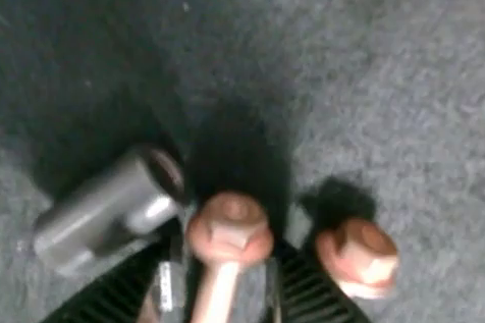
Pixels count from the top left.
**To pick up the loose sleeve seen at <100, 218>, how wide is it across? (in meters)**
0.018m

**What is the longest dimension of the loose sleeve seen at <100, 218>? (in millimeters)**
43mm

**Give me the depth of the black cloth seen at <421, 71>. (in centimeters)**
9.6cm

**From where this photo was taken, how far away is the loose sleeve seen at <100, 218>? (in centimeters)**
11.1cm

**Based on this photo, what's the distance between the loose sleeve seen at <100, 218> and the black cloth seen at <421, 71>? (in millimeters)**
79mm

